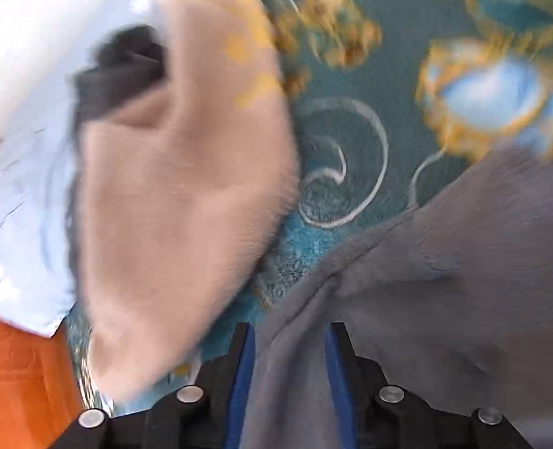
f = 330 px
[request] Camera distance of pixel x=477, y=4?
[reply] 4.6 in.
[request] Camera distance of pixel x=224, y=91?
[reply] 8.6 in.
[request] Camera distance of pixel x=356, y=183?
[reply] 6.6 in.
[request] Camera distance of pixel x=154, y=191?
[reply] 8.6 in.
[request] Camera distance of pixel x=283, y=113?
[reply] 8.1 in.
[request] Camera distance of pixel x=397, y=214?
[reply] 5.9 in.
